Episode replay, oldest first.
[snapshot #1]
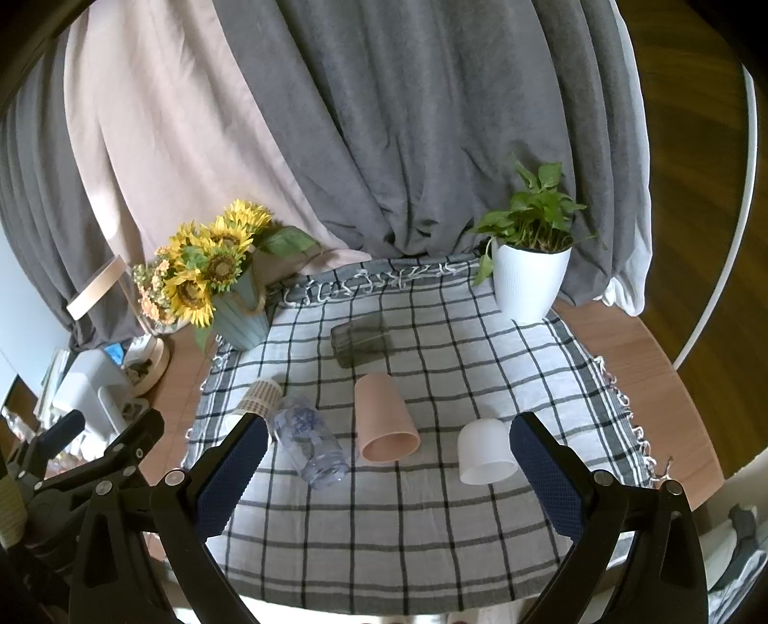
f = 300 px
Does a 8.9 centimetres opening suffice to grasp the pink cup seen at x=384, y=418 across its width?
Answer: Yes.
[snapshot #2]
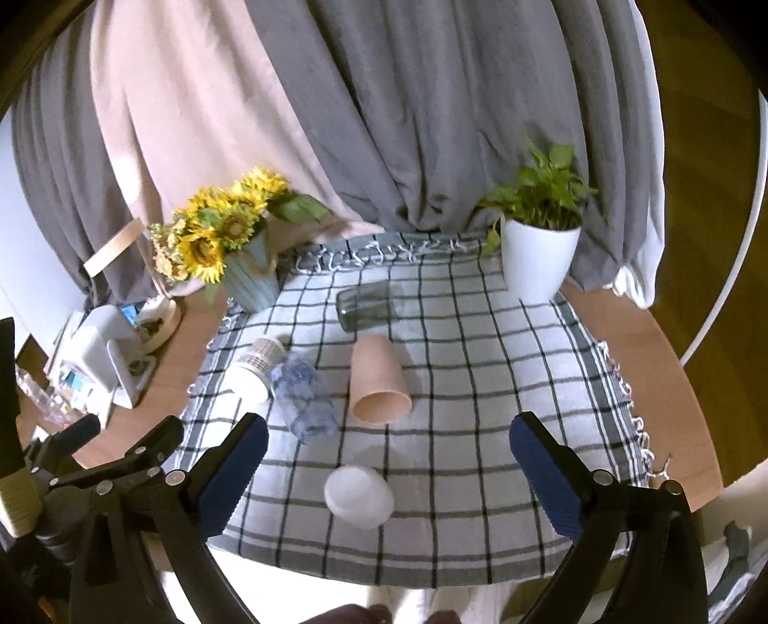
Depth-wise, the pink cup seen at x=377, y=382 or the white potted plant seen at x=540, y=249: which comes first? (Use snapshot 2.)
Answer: pink cup
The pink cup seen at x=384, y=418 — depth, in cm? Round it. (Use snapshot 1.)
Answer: 34
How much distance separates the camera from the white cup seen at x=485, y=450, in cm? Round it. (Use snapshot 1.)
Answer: 30
